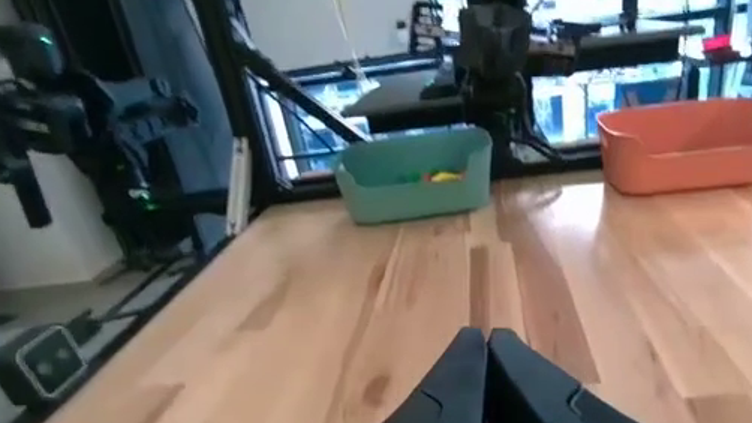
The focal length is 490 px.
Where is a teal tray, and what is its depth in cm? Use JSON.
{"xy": [381, 165], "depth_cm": 69.8}
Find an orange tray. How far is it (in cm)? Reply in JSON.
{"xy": [661, 134], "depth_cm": 67.0}
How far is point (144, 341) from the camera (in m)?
0.440
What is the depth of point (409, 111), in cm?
106.3
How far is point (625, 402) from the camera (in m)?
0.300
